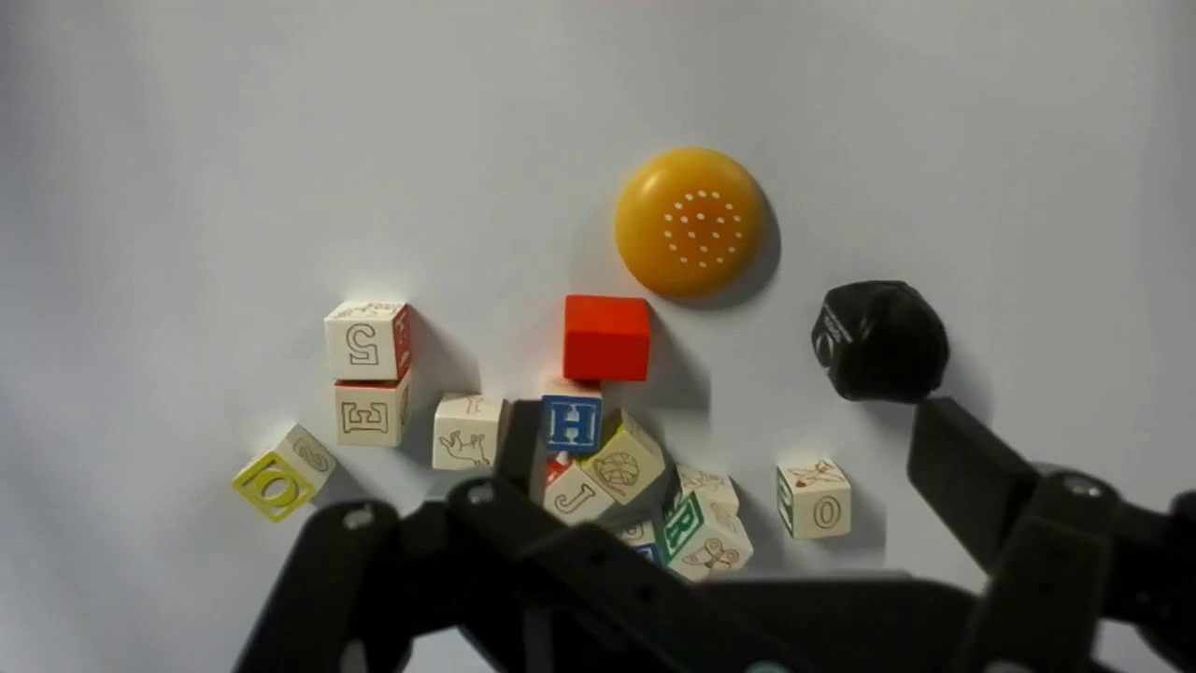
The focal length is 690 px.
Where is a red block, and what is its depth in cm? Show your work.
Location: (608, 337)
Opposite edges: (565, 337), (650, 339)
Apparent size = sqrt((650 - 565)^2 + (339 - 337)^2) = 85 px
Actual size ≈ 3.9 cm
Depth = focal length * actual size / apparent size = 690 * 3.9 / 85 = 31.7 cm
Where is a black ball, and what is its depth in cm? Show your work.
Location: (878, 337)
Opposite edges: (812, 342), (947, 342)
Apparent size = 947 - 812 = 135 px
Actual size ≈ 5.9 cm
Depth = focal length * actual size / apparent size = 690 * 5.9 / 135 = 30.2 cm
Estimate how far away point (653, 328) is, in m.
0.34
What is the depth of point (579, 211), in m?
0.32
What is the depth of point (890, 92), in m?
0.31
